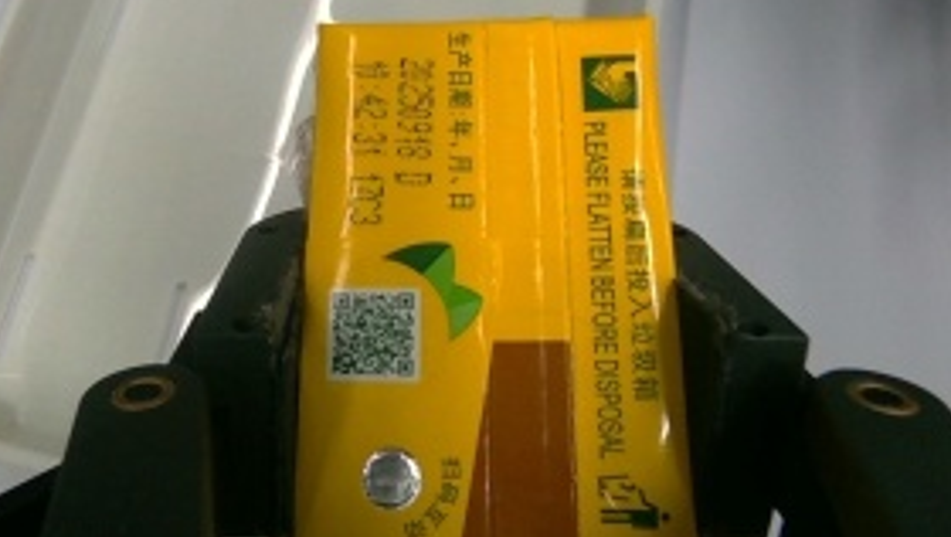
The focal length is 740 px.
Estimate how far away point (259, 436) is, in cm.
7.4
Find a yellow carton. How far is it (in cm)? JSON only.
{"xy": [494, 474], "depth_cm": 7.9}
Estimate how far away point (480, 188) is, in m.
0.087
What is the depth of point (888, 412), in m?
0.066
